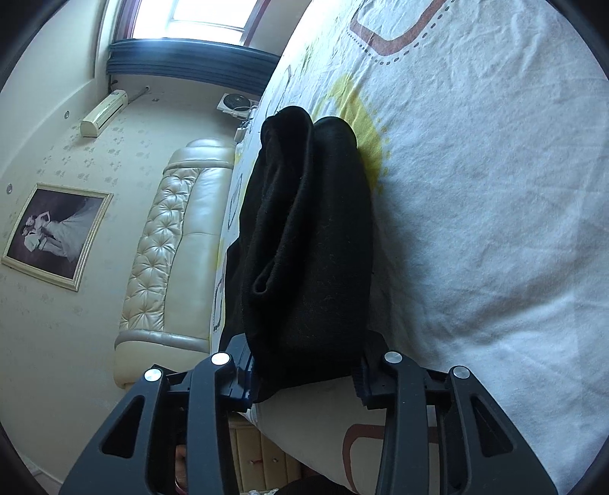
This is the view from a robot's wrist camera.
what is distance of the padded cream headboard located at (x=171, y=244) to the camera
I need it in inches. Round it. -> About 46 in
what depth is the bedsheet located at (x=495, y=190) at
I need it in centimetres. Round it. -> About 7 cm
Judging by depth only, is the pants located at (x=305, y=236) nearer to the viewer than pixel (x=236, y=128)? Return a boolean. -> True
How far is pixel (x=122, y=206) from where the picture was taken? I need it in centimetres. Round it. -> About 136 cm
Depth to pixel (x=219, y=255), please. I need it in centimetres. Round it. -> About 115 cm
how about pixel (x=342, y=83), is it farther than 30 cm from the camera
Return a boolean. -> False
